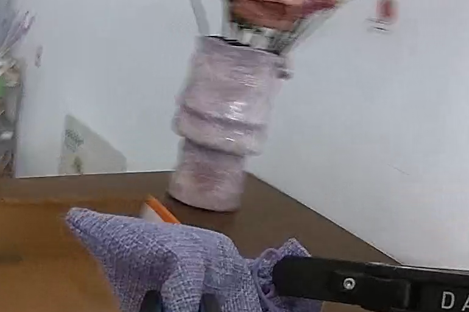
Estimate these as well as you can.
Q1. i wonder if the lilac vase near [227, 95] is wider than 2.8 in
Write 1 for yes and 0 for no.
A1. 1

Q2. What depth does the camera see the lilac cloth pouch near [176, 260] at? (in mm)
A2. 141 mm

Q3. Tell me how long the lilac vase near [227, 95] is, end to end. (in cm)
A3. 23.2 cm

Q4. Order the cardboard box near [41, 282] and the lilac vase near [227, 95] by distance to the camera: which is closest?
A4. the cardboard box

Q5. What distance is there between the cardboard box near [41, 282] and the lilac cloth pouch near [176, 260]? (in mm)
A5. 294 mm

